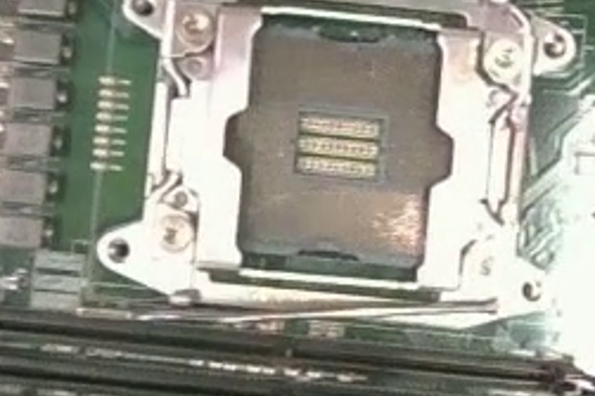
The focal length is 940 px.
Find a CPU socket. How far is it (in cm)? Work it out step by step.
Position in the image: (337, 152)
Endpoints: (153, 124), (524, 154)
Size in the image = √((524 − 153)² + (154 − 124)²) = 372 px
True size ≈ 8.4 cm
Distance from the camera = focal length × true size / size in the image = 940 × 8.4 / 372 = 21.2 cm
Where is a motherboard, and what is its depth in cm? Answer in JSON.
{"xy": [186, 145], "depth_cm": 20.7}
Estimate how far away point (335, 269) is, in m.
0.210
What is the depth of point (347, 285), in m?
0.211
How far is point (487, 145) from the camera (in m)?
0.210
